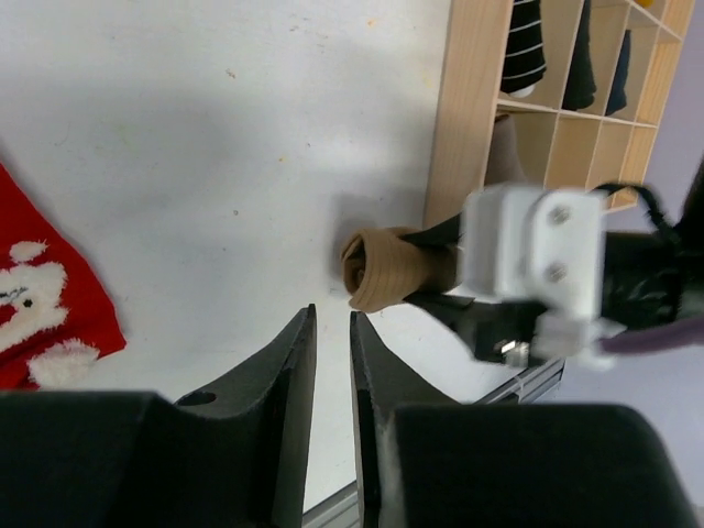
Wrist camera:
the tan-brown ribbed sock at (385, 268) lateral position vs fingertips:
Right by 0.027m.
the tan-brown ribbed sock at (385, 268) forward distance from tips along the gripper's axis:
0.090m.
